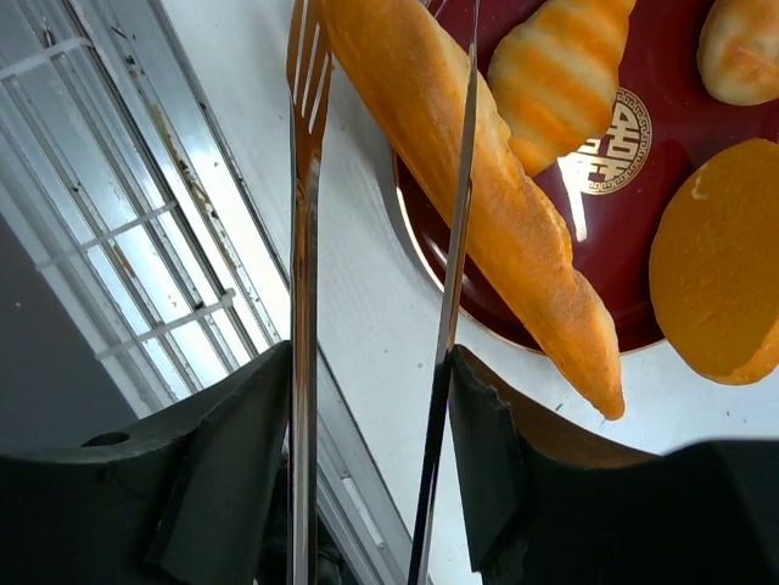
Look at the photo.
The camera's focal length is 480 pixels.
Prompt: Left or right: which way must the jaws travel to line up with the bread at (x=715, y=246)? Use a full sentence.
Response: From the hand's current position, the bread at (x=715, y=246) is to the right.

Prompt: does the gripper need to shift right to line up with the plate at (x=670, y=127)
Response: yes

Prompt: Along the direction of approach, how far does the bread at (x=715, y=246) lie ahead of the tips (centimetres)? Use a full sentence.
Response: In the gripper's forward direction, the gap from the tips to the bread at (x=715, y=246) measures 14.0cm.

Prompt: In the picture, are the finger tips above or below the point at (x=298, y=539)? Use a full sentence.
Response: In the picture, the finger tips are above the point at (x=298, y=539).

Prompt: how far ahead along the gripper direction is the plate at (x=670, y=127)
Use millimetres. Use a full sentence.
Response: Only counting the approach direction, the plate at (x=670, y=127) is forward of the fingertip plane by 219mm.

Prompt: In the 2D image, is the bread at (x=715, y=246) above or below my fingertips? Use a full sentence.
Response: In the 2D image, the bread at (x=715, y=246) is above the fingertips.

